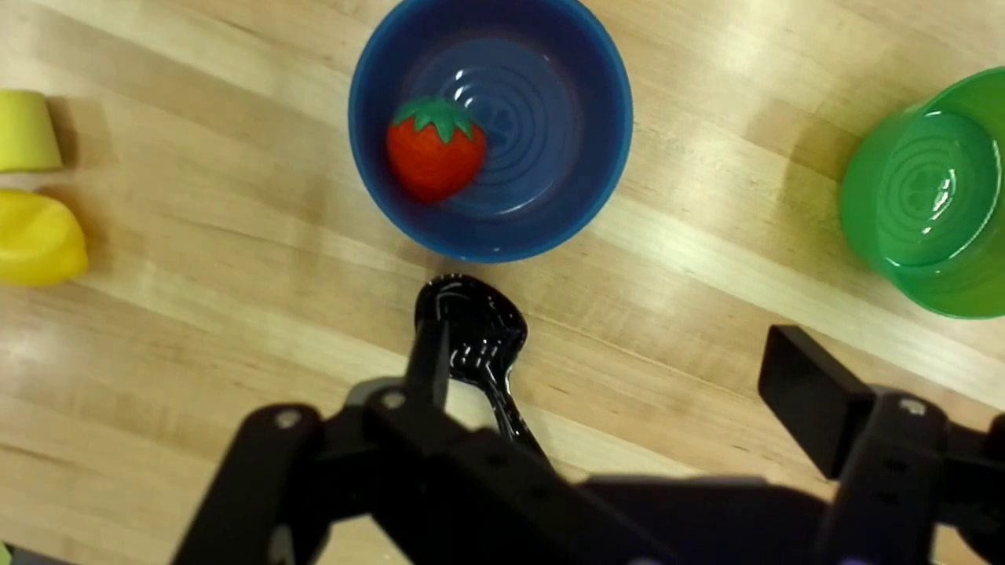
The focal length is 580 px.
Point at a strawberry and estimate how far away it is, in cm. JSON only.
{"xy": [436, 160], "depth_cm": 25.8}
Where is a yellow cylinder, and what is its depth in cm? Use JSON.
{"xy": [28, 130], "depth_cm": 27.7}
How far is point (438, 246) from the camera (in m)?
0.256
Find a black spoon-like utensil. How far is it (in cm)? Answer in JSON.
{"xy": [478, 321], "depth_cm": 30.3}
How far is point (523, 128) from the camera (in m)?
0.286
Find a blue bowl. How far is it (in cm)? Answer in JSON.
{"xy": [542, 134], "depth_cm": 28.6}
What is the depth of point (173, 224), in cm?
31.4
